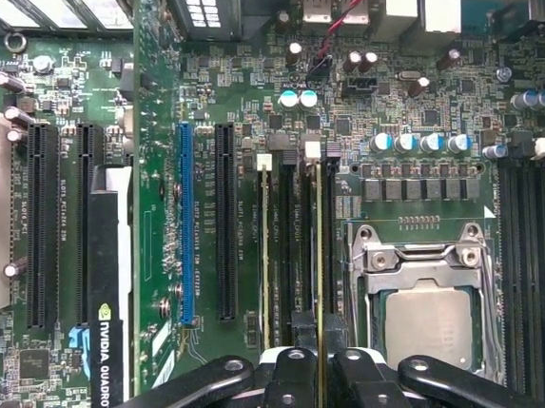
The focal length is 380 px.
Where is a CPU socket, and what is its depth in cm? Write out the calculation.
Location: (429, 309)
Opposite edges: (350, 303), (495, 302)
Size in the image = sqrt((495 - 350)**2 + (303 - 302)**2) = 145 px
Actual size ~ 7.5 cm
Depth = focal length * actual size / size in the image = 380 * 7.5 / 145 = 19.7 cm
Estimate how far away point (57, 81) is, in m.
0.17
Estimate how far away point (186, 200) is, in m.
0.17
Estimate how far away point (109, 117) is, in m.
0.18
